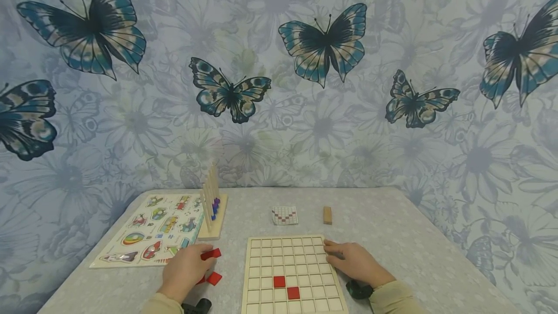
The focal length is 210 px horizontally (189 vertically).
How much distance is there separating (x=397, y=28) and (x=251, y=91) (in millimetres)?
448

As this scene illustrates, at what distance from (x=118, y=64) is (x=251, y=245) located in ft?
2.171

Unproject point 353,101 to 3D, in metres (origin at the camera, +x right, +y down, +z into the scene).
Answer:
(0.221, -0.196, 0.675)

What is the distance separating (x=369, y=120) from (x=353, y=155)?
0.152m

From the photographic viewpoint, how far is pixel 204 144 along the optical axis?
2.377 feet

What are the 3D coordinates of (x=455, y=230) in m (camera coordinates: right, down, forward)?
(0.493, 0.242, 0.608)

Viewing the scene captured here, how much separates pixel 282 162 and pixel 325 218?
25.9cm

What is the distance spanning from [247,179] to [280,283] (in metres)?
0.421

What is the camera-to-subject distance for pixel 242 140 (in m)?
0.702

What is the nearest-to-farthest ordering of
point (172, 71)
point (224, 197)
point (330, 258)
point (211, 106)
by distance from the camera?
point (330, 258), point (172, 71), point (211, 106), point (224, 197)

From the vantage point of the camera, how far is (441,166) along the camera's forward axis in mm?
689

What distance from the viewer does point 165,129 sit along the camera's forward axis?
0.662 m

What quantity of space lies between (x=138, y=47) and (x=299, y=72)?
17.35 inches

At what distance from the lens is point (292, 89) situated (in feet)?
2.068

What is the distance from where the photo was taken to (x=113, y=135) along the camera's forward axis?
63.9 centimetres

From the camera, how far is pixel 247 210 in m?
0.693

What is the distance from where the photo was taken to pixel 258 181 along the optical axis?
0.814m

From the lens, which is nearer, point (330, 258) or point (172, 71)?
point (330, 258)

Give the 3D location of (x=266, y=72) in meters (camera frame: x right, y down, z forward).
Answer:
(-0.056, -0.274, 0.617)

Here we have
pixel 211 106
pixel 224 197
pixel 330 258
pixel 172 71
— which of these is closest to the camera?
pixel 330 258

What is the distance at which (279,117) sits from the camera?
676mm

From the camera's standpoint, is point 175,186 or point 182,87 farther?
point 175,186

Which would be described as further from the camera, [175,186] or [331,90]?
[175,186]
